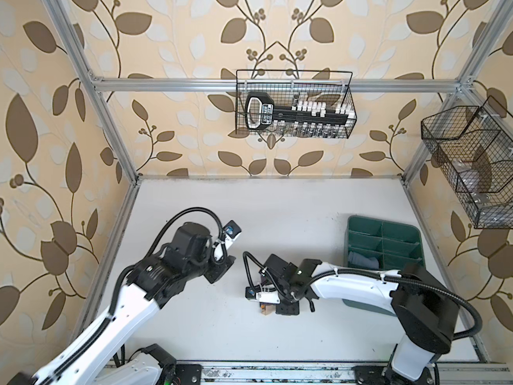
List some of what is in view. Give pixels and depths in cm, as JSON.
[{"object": "black socket set holder", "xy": [302, 117], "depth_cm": 84.3}]
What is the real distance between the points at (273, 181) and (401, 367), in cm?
78.8
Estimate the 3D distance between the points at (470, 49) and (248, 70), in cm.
66.9
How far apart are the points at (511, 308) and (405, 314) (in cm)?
57.0
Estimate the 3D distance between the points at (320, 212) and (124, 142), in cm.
81.3
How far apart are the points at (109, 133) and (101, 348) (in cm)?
85.7
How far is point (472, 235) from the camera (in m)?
0.91
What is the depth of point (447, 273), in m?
1.00
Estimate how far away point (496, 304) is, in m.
0.82
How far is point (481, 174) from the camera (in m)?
0.80
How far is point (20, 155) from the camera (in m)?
0.67
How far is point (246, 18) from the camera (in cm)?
80.3
